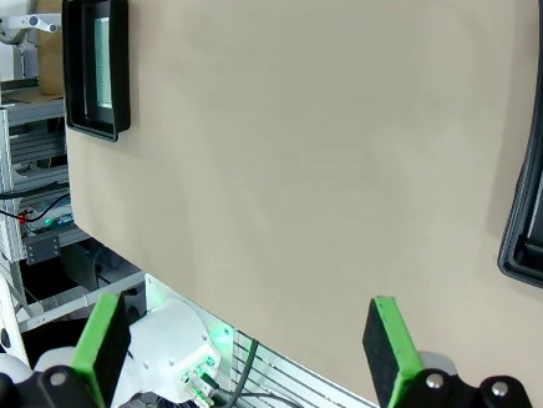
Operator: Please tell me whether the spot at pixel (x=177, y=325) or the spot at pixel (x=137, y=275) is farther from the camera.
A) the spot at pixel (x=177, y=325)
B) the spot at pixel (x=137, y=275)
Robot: B
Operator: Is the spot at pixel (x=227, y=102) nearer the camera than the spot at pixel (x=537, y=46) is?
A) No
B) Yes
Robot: A
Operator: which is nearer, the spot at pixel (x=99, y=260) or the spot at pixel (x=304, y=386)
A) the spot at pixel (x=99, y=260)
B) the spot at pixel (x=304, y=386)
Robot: B
